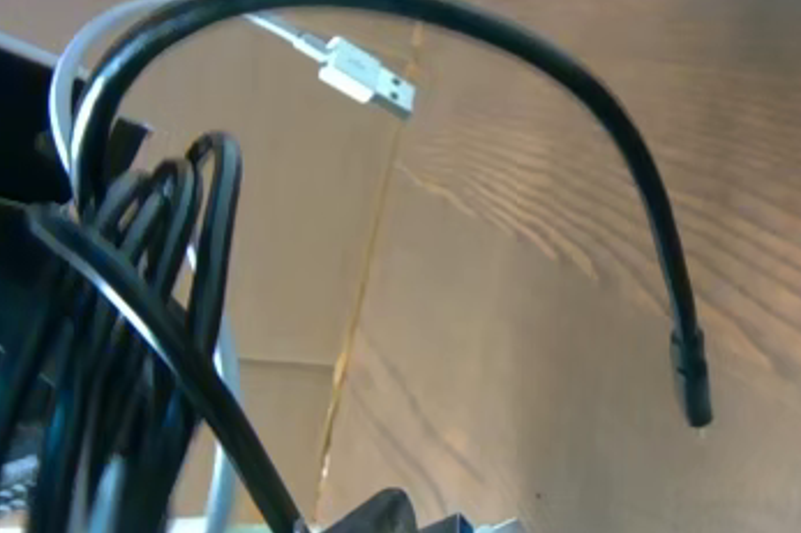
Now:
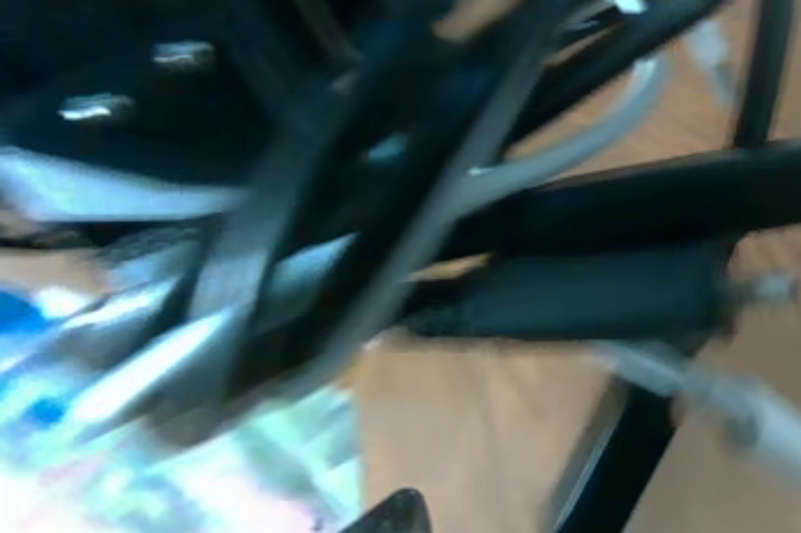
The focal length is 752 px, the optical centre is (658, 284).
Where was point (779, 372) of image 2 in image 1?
[658, 361]
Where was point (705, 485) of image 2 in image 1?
[629, 487]
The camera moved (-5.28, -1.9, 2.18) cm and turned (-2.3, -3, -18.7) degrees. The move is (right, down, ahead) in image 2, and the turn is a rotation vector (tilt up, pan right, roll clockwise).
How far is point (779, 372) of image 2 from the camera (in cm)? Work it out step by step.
In image 1: (658, 361)
Lens distortion: small
Corrected for the turn = (658, 361) rotated by (2.3, 3, 18.7) degrees = (677, 333)
Shift in x = 677 - 779 = -102 px
Pixels from centre = 677 - 658 = 19 px
Depth = (focal length * move right - pixels from centre * move ahead) / shift = (752 * (-5.28) - 19 * 2.18) / (-102) = (-3970.56 - 41.42) / (-102) = -4011.98 / (-102) = 39.3 cm
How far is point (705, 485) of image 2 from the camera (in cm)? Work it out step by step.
In image 1: (629, 487)
Lens distortion: small
Corrected for the turn = (629, 487) rotated by (2.3, 3, 18.7) degrees = (610, 442)
Shift in x = 610 - 705 = -95 px
Pixels from centre = 610 - 658 = -48 px
Depth = (focal length * move right - pixels from centre * move ahead) / shift = (752 * (-5.28) - (-48) * 2.18) / (-95) = (-3970.56 - (-104.64)) / (-95) = -3865.92 / (-95) = 40.7 cm
